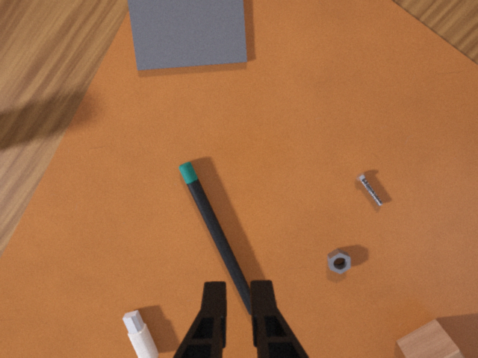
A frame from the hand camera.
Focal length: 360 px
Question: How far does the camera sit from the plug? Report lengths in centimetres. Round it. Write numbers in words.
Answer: Twenty-nine centimetres

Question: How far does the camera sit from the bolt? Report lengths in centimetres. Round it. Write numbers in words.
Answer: Twenty-seven centimetres

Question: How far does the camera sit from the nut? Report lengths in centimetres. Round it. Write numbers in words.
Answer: Twenty-eight centimetres

